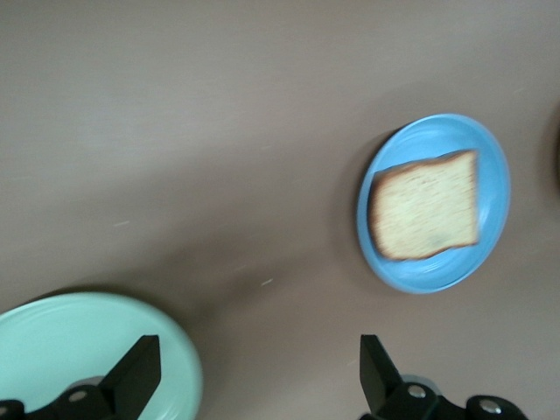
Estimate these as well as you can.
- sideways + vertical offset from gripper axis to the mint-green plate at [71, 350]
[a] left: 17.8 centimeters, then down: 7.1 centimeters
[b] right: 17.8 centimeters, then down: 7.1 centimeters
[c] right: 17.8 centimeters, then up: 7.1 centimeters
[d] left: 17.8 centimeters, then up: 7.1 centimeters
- [a] left: 17.8 centimeters, then down: 7.1 centimeters
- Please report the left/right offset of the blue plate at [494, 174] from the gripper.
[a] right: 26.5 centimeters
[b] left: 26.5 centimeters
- [a] right: 26.5 centimeters
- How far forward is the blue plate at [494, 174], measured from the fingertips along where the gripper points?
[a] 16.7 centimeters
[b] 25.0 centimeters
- [b] 25.0 centimeters
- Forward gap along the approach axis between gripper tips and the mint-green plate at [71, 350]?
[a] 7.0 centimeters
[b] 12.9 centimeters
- [b] 12.9 centimeters
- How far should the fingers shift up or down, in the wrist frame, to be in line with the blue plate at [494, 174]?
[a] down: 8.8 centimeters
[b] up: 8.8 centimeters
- [b] up: 8.8 centimeters
